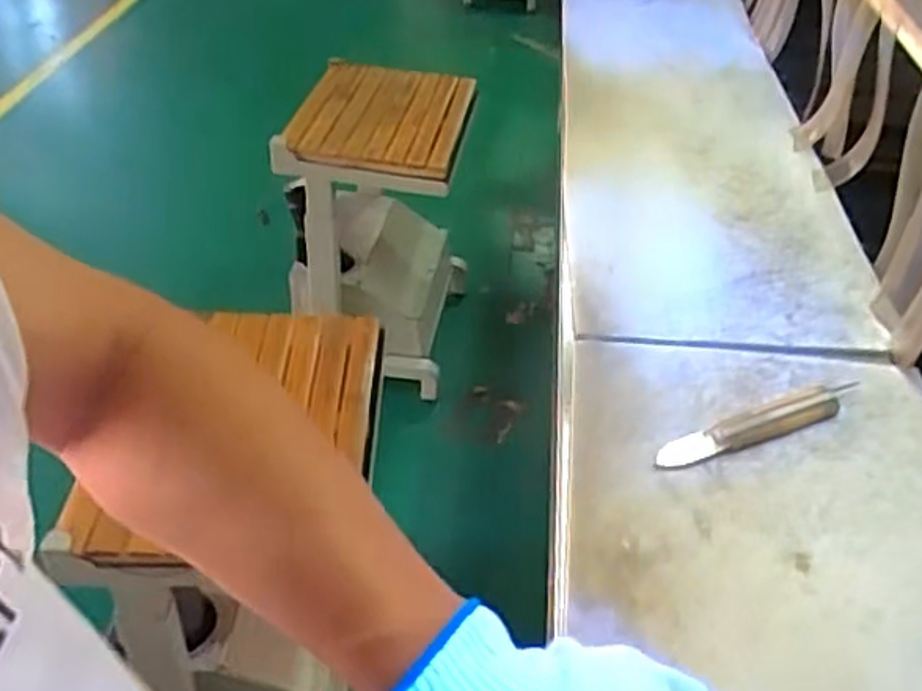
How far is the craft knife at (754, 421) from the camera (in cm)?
67.8
